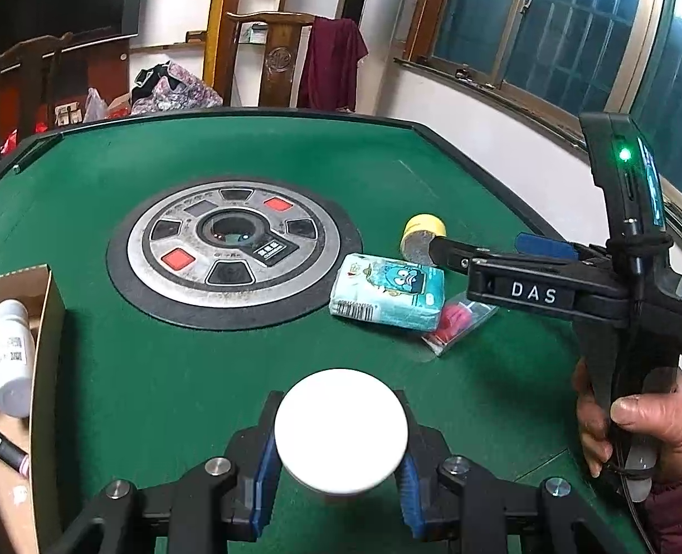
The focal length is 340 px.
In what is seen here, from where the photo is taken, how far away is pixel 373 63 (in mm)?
1735

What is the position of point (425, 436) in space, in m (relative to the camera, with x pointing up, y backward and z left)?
(-0.044, -0.087, -0.024)

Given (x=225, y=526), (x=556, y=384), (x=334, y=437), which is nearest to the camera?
(x=225, y=526)

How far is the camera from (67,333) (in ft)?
0.591

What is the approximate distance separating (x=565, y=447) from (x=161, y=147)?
0.576m

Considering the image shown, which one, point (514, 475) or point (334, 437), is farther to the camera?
point (514, 475)

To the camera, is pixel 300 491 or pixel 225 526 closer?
pixel 225 526

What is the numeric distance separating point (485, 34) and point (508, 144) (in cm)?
73.1

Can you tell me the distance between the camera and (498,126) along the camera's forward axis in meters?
1.271

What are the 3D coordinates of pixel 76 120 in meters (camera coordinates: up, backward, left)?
(1.042, -1.503, 1.639)

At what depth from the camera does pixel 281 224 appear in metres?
0.313

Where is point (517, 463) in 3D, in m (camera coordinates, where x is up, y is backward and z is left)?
(-0.116, -0.174, -0.114)

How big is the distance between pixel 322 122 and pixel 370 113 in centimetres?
156.5

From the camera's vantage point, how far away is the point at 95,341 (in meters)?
0.182

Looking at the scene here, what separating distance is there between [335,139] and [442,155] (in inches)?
8.24

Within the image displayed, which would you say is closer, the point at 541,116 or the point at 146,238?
the point at 146,238

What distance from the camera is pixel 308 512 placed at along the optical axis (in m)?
0.138

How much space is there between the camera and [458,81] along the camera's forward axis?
1425 mm

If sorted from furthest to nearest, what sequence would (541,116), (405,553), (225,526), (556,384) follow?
(541,116), (556,384), (405,553), (225,526)

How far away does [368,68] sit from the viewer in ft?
5.744

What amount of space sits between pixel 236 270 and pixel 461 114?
62.61 inches

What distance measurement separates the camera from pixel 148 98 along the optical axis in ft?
4.788

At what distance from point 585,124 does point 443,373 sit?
182 mm
